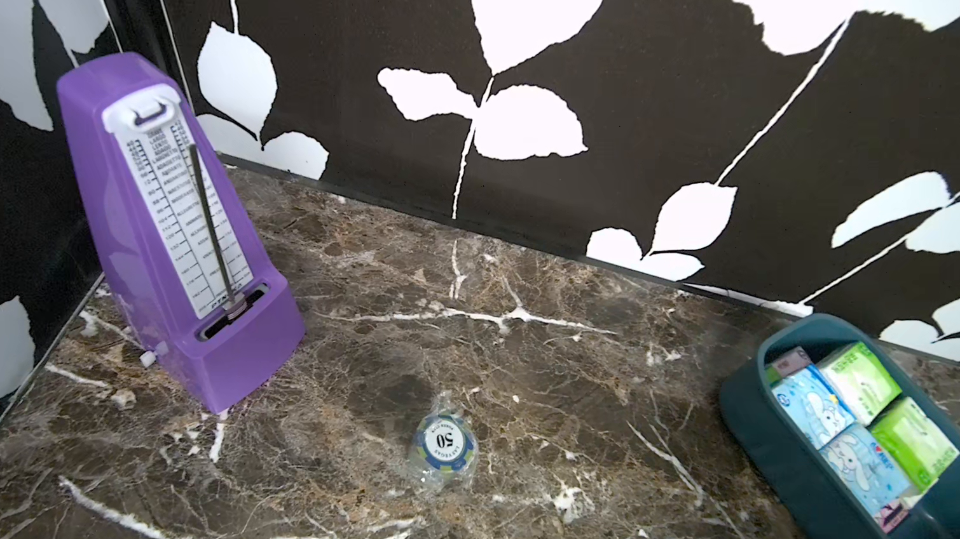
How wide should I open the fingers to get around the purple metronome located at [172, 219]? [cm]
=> 9.2 centimeters.
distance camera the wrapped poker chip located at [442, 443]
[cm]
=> 28.4 centimeters.
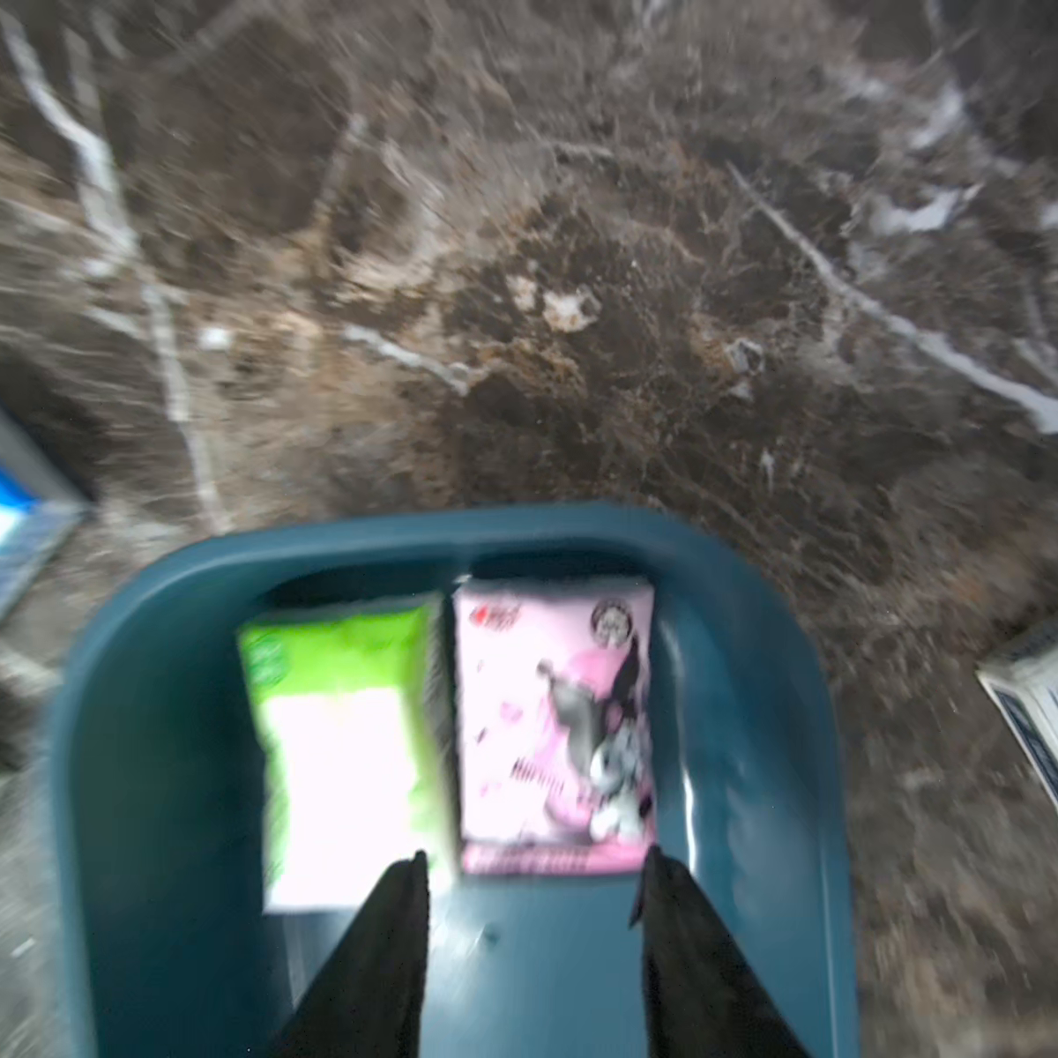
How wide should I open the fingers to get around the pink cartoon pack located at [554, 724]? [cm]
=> 5.0 centimeters.
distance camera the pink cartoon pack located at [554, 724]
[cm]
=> 15.1 centimeters.
